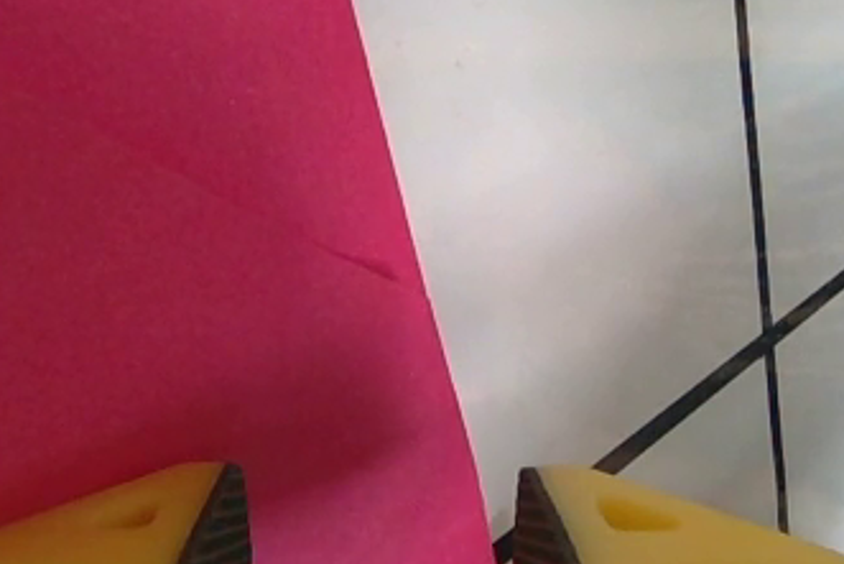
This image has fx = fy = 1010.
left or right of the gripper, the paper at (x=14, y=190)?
Left, as far as I can tell.
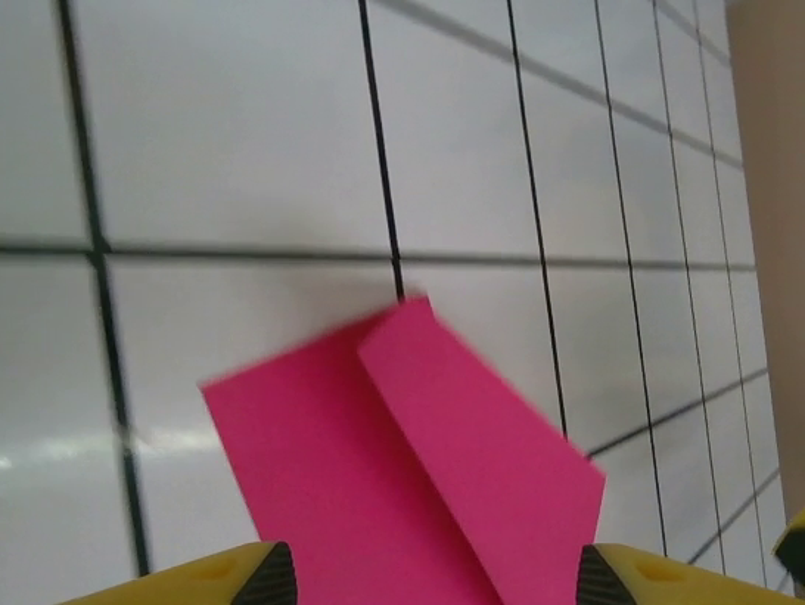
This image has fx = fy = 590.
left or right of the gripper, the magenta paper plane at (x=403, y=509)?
Left, as far as I can tell.
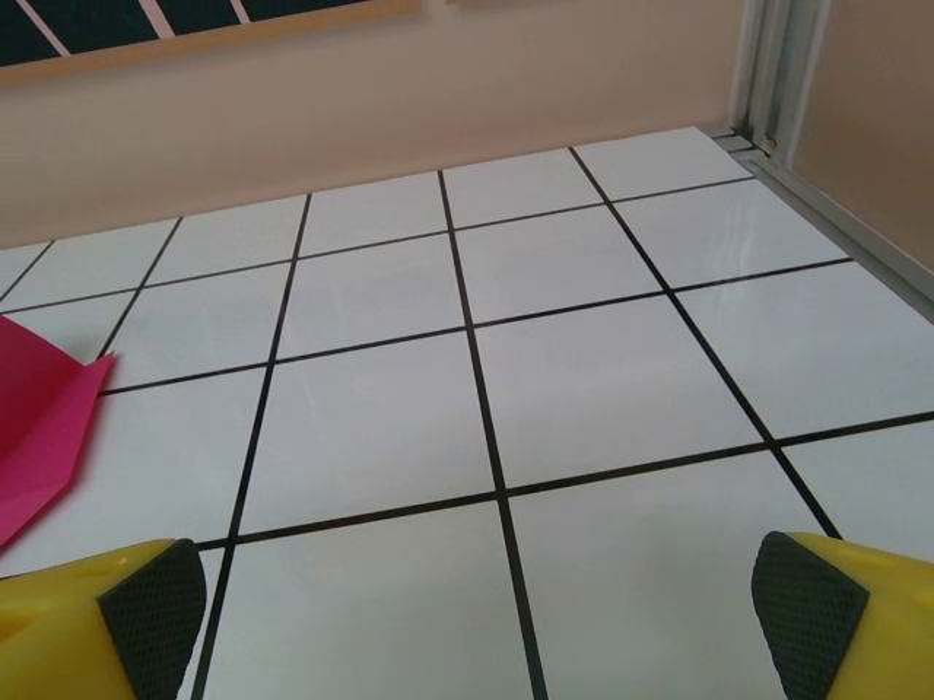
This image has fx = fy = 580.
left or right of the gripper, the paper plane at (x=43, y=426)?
Left, as far as I can tell.
